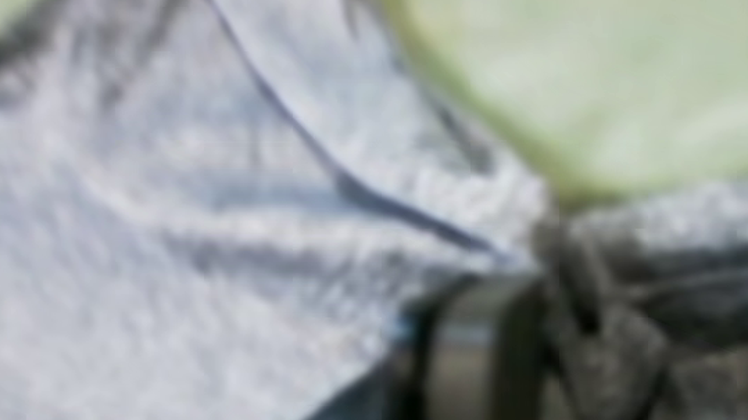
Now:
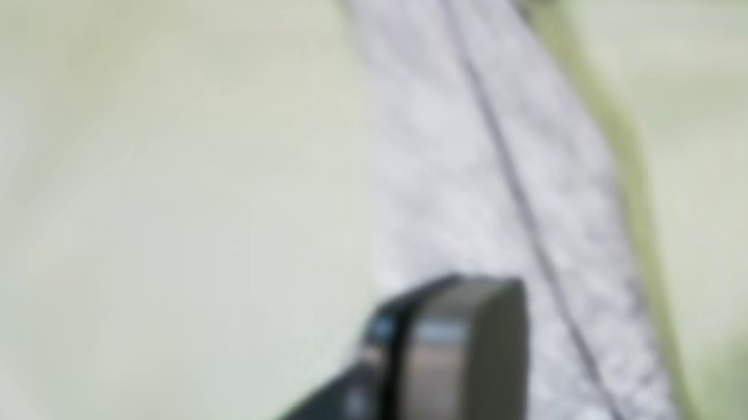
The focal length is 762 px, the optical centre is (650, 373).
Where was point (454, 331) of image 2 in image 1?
moved
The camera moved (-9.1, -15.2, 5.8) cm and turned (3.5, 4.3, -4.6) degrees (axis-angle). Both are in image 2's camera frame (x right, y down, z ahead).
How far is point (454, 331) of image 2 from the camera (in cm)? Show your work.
Same point in image 1: it moved, so can't triangulate
Depth by eye ≈ 8.3 cm
